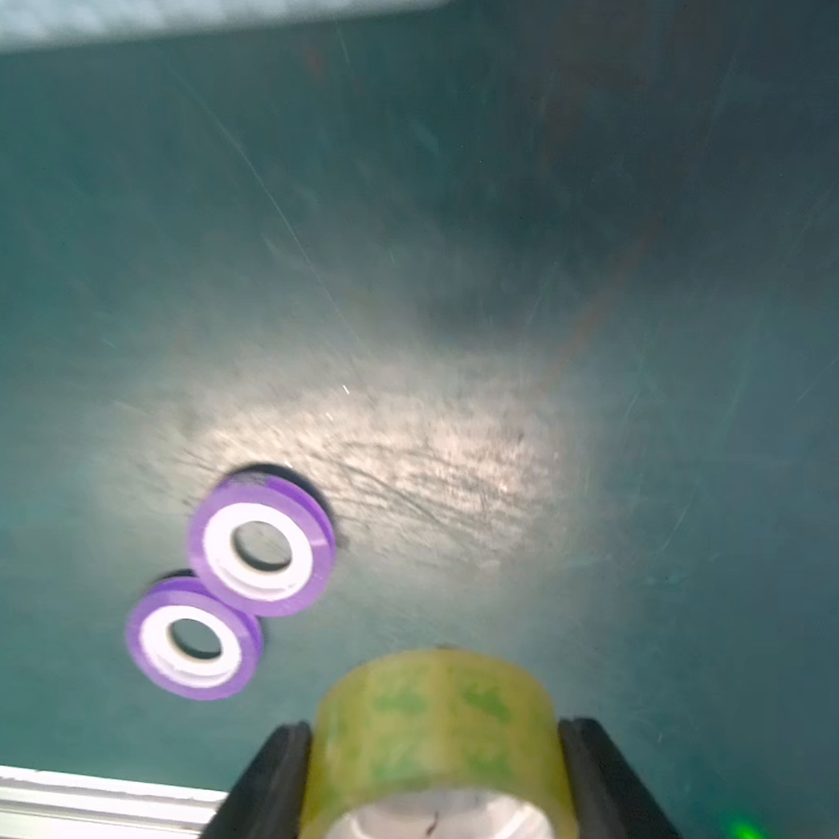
The breadth of the purple roll @ [250, 498] is about 0.05 m.
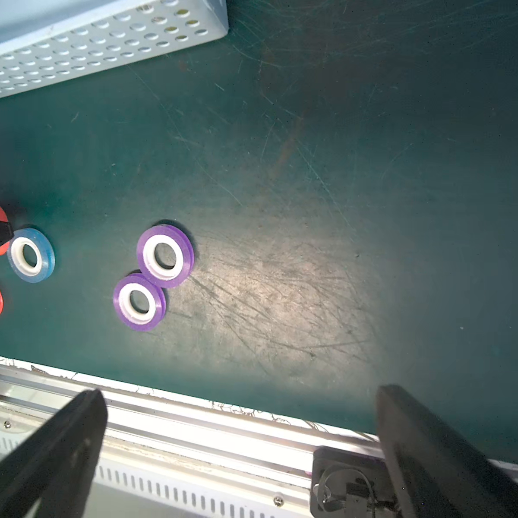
The breadth of the purple tape roll @ [164, 277] is about 0.05 m.
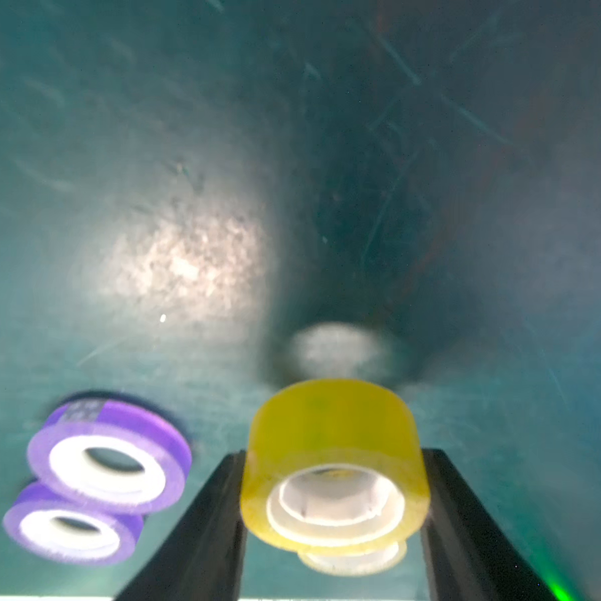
The breadth of the back yellowish roll @ [336, 495] is about 0.04 m.
